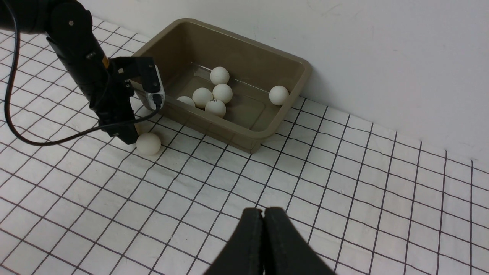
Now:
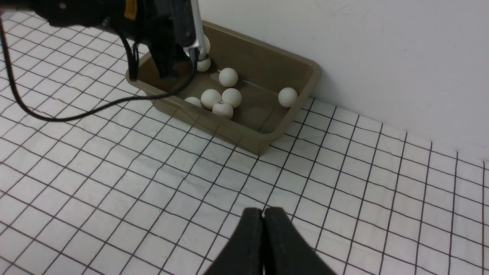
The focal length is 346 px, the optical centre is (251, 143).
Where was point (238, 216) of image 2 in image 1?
[229, 215]
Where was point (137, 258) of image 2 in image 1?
[127, 258]
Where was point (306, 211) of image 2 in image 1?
[297, 210]
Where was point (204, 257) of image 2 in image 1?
[195, 257]
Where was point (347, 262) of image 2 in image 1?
[338, 261]
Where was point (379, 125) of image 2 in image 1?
[370, 125]
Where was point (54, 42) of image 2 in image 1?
[43, 40]
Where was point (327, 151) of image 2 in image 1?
[318, 150]
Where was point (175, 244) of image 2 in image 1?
[166, 244]
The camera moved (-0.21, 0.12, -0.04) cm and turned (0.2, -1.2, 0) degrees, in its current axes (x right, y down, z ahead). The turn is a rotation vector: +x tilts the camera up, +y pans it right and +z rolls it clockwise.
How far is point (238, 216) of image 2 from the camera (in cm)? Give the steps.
Match in image 1: (229, 215)
Lens distortion: small
Corrected for the turn = (229, 215) rotated by (-0.2, 1.2, 0) degrees = (236, 216)
Shift in x = 236 - 238 = -2 px, too small to triangulate
Depth by eye ≈ 55.1 cm
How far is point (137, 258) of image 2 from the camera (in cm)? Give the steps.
Match in image 1: (127, 258)
Lens distortion: small
Corrected for the turn = (127, 258) rotated by (-0.2, 1.2, 0) degrees = (135, 259)
Shift in x = 135 - 137 = -2 px, too small to triangulate
Depth by eye ≈ 50.2 cm
